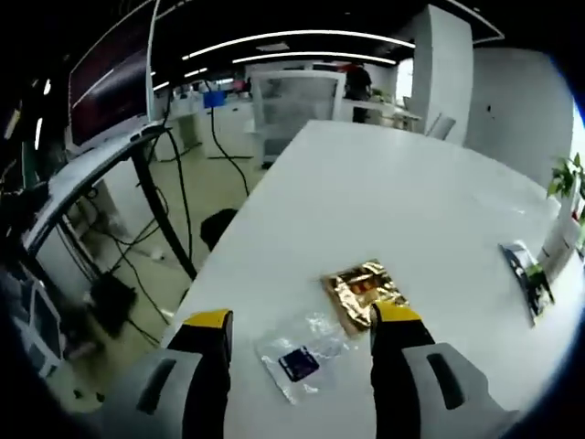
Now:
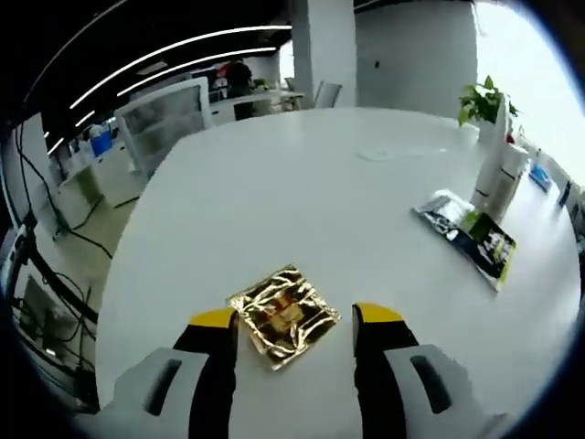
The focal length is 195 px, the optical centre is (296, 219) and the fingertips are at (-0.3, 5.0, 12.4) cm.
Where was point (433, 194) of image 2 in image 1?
[514, 241]
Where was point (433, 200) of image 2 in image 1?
[513, 245]
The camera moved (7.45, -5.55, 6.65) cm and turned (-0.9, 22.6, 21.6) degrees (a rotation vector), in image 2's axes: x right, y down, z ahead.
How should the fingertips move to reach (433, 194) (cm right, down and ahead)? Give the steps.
Same point in image 1: (514, 241)
Lens distortion: too large to triangulate
Depth by eye ≈ 23.3 cm
Right of the camera ≈ 20.3 cm
Down from the camera ≈ -3.7 cm
Offset = (right, down, depth) − fingertips = (20.3, -3.7, 23.3) − (-0.3, 5.0, 12.4) = (20.6, -8.7, 10.9) cm
If I closed now, would that point be between the fingertips? no
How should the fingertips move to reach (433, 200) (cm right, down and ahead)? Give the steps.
Same point in image 1: (513, 245)
Lens distortion: too large to triangulate
Depth by eye ≈ 21.6 cm
Right of the camera ≈ 18.8 cm
Down from the camera ≈ -2.6 cm
Offset = (right, down, depth) − fingertips = (18.8, -2.6, 21.6) − (-0.3, 5.0, 12.4) = (19.1, -7.6, 9.2) cm
If I closed now, would that point be between the fingertips? no
